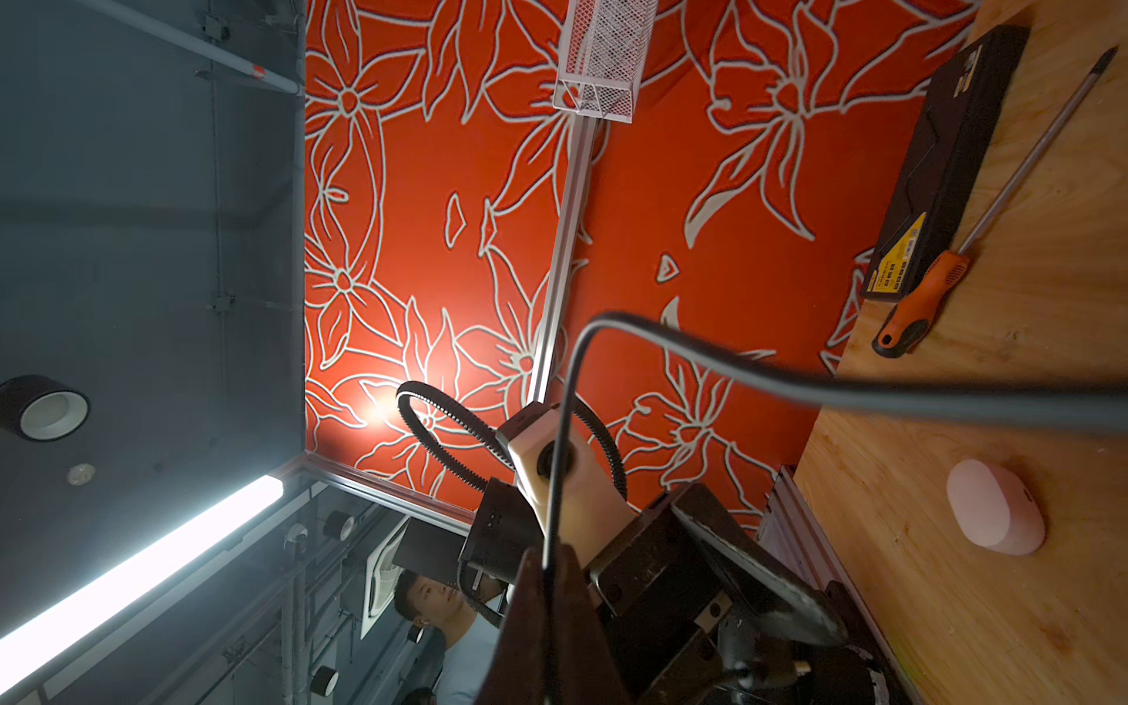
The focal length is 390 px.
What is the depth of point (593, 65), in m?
0.508
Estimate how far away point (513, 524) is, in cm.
24.5
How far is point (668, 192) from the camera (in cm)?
59.6
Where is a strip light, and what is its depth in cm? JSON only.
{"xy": [174, 551], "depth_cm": 60.0}
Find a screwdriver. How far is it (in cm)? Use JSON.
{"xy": [906, 324], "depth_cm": 39.7}
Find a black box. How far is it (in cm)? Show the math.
Position in the image: (969, 84)
Endpoints: (908, 149), (976, 174)
Apparent size = sqrt((976 - 908)^2 + (174 - 149)^2) = 72 px
Real size ≈ 7.8 cm
Depth = focal length * real size / apparent size = 390 * 7.8 / 72 = 42.2 cm
